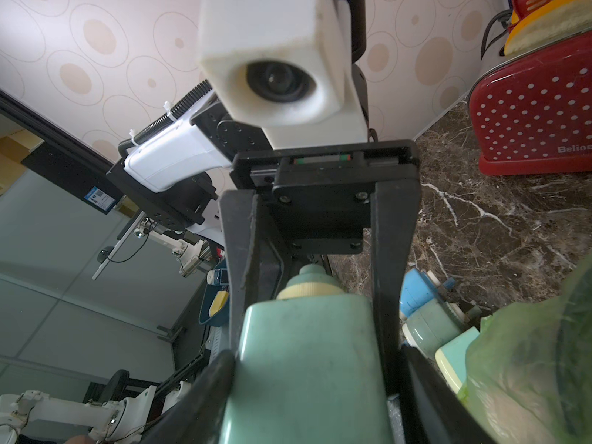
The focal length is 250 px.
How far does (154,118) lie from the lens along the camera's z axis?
663 mm

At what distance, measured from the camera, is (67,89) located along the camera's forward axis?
619 mm

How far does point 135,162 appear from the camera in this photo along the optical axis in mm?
310

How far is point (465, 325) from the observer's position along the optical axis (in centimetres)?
31.3

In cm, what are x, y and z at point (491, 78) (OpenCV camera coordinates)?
(27.9, -19.1, 32.9)

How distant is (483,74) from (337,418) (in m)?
0.457

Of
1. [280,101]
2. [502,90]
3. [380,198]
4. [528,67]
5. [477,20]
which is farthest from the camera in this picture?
[477,20]

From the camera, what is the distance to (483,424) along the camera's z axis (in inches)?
6.44

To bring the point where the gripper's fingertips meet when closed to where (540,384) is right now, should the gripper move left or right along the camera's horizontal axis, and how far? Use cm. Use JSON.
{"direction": "right", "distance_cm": 12.2}

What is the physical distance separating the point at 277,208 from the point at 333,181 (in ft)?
0.124

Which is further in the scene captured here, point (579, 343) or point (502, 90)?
point (502, 90)

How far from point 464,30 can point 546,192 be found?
0.479 m

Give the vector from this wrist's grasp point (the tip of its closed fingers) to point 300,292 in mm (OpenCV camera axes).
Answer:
(-7, -24, 4)

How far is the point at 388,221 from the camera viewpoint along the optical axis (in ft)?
0.345

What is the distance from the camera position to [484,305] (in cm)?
35.2

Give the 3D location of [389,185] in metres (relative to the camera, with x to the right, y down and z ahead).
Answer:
(0.043, -0.016, 0.109)

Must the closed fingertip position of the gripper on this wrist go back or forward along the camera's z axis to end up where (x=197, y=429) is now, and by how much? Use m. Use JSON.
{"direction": "back", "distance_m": 0.026}

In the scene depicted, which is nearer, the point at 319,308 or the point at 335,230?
the point at 319,308

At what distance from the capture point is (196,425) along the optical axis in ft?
0.225

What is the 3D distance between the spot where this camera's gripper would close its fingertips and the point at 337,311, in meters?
0.024

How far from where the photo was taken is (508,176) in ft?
1.393

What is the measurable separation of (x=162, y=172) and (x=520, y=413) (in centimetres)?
38.0

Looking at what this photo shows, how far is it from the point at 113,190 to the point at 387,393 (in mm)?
1038

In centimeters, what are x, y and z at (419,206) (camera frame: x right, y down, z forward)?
(5.4, -0.6, 10.4)

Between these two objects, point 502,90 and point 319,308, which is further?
point 502,90

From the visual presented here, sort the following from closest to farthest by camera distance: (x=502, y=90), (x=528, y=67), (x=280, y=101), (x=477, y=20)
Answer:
(x=280, y=101), (x=528, y=67), (x=502, y=90), (x=477, y=20)

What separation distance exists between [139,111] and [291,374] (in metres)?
0.753
